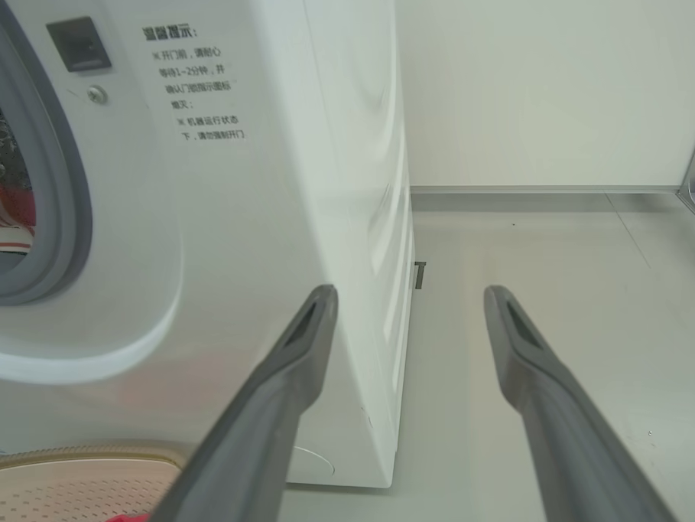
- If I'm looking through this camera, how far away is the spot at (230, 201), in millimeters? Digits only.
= 199
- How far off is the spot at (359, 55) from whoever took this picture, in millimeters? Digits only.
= 311
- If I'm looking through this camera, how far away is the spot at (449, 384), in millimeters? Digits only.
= 526
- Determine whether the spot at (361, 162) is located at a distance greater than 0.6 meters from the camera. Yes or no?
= No
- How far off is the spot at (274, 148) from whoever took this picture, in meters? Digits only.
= 0.179
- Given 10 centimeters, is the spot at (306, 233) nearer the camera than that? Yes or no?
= No
